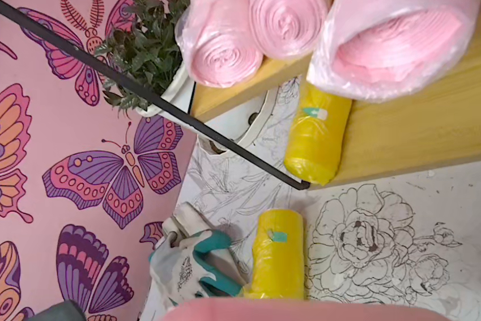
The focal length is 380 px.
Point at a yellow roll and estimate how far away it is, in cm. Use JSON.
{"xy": [314, 150], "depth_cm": 37.5}
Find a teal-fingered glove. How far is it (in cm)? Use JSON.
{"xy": [186, 277], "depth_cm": 52.3}
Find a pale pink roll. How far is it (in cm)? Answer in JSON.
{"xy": [405, 10], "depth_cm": 13.8}
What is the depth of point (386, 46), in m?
0.165
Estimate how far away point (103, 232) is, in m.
0.672
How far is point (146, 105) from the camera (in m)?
0.476
